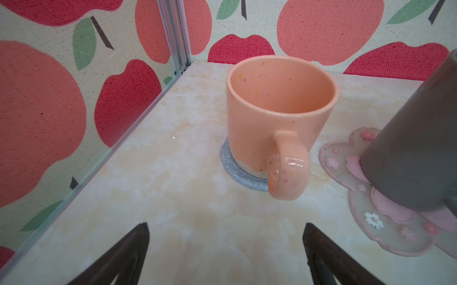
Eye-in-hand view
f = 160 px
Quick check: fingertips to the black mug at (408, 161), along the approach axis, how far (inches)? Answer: 2.1 in from the fingertips.
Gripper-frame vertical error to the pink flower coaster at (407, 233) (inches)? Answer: The up/down offset of the pink flower coaster at (407, 233) from the tool axis, in gripper coordinates, is 1.9 in down.
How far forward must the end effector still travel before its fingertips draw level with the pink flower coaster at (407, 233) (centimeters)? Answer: Something like 3.1 cm.
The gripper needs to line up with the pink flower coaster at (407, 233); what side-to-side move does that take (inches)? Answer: Around 6.5 in right.
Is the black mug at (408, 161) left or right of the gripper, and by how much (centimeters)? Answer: Roughly 15.9 cm right for the black mug at (408, 161).
